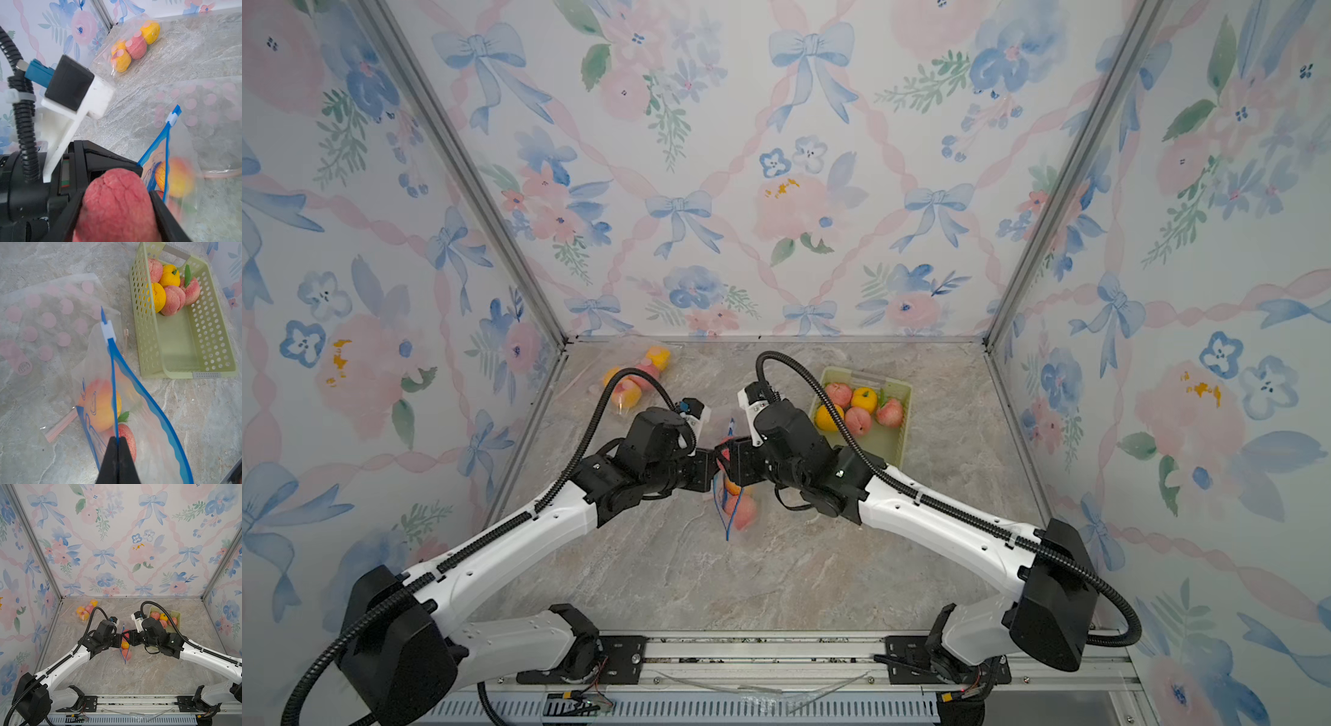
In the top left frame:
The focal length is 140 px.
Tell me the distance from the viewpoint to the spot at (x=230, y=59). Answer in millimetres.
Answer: Somewhere near 338 mm.
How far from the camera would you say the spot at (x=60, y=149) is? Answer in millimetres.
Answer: Looks like 109 mm.
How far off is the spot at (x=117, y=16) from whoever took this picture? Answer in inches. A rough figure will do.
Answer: Looks like 25 in.
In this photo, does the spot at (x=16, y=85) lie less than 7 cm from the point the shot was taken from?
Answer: No.
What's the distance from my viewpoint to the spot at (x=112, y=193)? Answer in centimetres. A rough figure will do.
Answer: 7 cm or so.
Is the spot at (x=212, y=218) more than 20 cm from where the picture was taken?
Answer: Yes.
